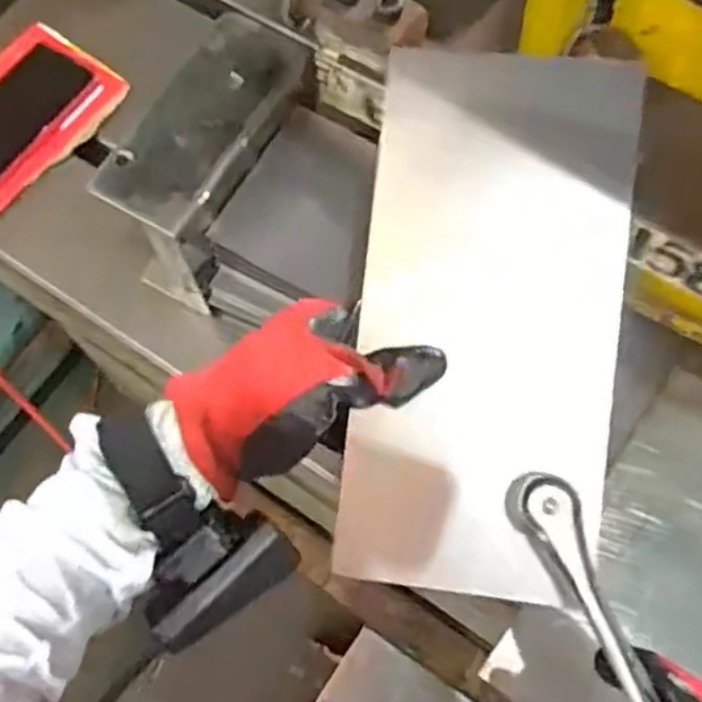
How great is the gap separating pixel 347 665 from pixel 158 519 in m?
1.029

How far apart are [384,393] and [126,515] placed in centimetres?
12.4

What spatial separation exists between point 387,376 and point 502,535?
0.091 m

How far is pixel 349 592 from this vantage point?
1.280 meters

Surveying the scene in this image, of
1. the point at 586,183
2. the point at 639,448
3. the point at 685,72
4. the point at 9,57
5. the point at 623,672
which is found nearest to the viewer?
the point at 623,672

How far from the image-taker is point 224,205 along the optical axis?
1.784 ft

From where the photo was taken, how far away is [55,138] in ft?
2.244

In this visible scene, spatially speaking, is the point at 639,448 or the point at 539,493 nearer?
the point at 539,493

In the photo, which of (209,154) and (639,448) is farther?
(639,448)

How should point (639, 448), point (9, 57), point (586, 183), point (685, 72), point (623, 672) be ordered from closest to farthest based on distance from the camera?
point (623, 672) < point (586, 183) < point (685, 72) < point (639, 448) < point (9, 57)

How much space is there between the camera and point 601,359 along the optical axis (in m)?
0.372

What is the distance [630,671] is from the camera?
0.329 meters

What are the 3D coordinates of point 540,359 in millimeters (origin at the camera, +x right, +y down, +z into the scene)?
(89, 4, 378)

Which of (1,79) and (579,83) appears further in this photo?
(1,79)

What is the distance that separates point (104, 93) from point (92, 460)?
17.99 inches

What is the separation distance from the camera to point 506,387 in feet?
1.245

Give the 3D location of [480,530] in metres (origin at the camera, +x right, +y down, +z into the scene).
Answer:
(0.060, 0.083, 0.373)

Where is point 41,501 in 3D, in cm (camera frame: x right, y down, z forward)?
(-13.4, 6.5, 35.0)

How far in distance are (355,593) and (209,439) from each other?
39.21 inches

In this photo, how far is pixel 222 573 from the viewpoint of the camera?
35.1 centimetres

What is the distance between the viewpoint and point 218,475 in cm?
36.0

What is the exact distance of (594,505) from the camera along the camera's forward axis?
0.367 metres

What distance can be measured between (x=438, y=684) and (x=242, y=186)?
0.989m
